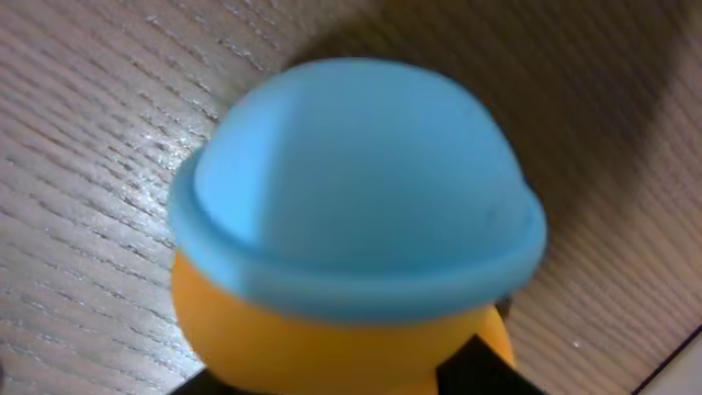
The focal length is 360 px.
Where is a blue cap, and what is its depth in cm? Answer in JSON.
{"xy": [357, 212], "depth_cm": 6.4}
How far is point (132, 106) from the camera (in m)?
0.074
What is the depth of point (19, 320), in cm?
8.9
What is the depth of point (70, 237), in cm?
8.3
